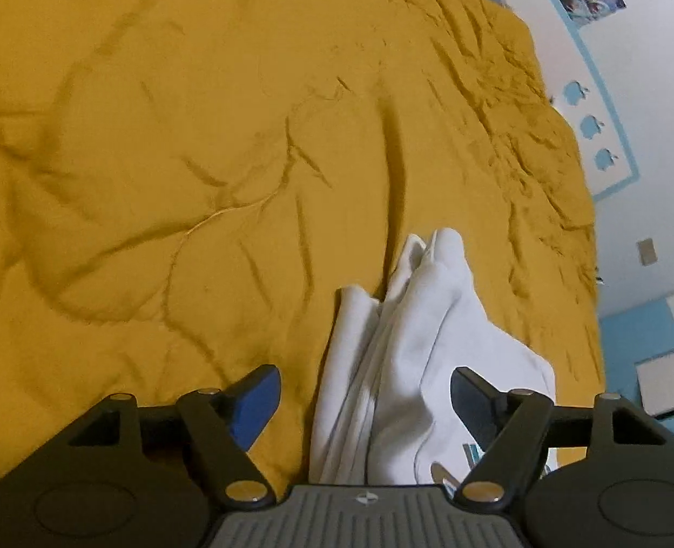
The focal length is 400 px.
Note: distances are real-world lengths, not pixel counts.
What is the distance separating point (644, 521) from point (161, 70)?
20.7 centimetres

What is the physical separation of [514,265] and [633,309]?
2.020 m

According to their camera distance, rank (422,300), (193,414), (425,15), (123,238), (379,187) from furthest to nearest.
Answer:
(425,15) > (379,187) > (422,300) > (123,238) > (193,414)

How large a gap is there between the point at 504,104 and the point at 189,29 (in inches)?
42.91

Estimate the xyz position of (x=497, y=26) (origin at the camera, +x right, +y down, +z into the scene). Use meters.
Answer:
(0.481, -0.771, 0.991)

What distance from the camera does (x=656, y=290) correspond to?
5.755 feet

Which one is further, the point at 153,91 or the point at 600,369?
the point at 600,369

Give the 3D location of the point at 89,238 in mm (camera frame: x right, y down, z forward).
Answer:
(-77, -11, 106)

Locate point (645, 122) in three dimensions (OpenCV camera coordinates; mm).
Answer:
(1391, -704, 1325)

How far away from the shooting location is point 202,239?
14.2 cm

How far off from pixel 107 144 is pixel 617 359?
230.3 centimetres

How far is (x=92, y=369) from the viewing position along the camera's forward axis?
9.6 cm

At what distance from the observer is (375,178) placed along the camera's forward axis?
26.3cm

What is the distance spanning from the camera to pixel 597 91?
133.1 centimetres

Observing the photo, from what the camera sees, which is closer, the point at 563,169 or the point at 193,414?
the point at 193,414

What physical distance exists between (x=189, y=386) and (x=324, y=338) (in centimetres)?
7.1

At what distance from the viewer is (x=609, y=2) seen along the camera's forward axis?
3.605 feet

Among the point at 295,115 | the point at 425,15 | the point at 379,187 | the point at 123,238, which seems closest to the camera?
the point at 123,238

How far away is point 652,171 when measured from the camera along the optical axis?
1.430m

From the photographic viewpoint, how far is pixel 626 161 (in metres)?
1.445

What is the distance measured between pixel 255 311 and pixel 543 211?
89.4 cm

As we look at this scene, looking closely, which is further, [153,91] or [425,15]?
[425,15]

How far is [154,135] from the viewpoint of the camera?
13.5 cm
